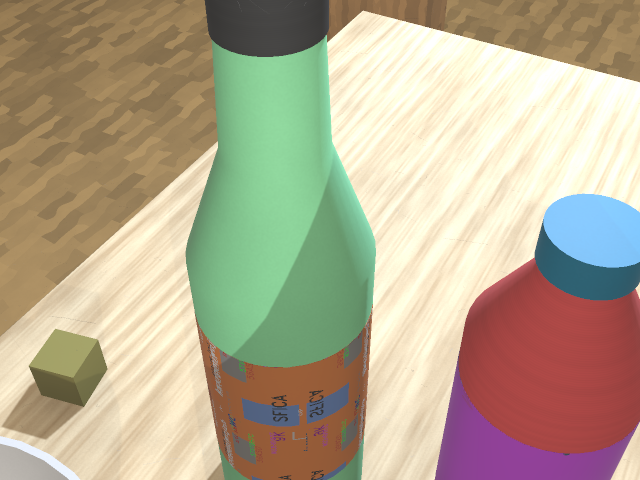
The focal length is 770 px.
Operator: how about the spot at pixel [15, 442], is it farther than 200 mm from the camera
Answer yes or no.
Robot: yes
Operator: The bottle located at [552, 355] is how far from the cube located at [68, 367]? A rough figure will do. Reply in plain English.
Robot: Best guess: 225 mm.
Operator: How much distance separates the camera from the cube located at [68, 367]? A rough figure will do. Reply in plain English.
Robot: It's roughly 351 mm from the lens.
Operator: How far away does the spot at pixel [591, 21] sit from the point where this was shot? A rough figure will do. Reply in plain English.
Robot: I'd estimate 2129 mm.
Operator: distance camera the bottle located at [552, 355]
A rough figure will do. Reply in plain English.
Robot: I'd say 221 mm.
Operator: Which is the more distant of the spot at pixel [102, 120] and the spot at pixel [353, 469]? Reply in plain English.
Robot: The spot at pixel [102, 120] is the farther one.
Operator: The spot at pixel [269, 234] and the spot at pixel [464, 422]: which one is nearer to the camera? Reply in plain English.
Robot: It's the spot at pixel [269, 234].
